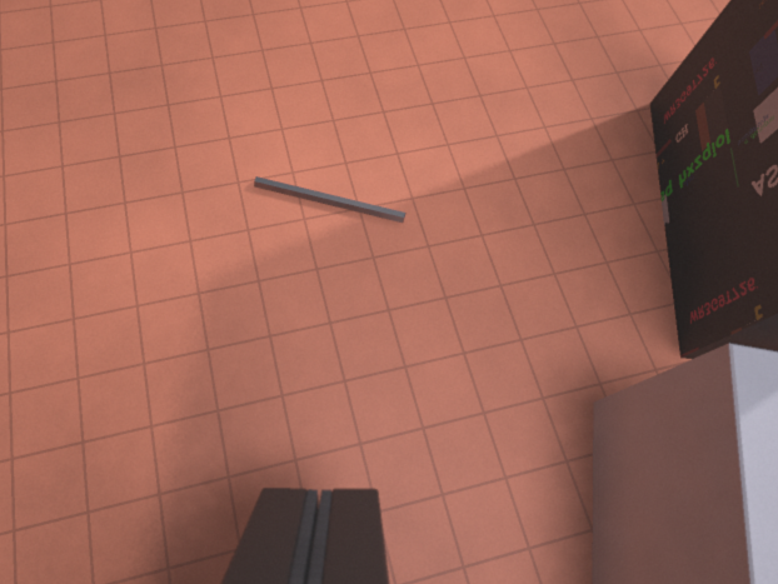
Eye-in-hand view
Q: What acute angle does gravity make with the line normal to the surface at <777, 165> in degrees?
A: 90
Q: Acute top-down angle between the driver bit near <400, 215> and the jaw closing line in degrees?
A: 14
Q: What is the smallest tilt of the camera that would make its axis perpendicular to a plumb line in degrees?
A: 66
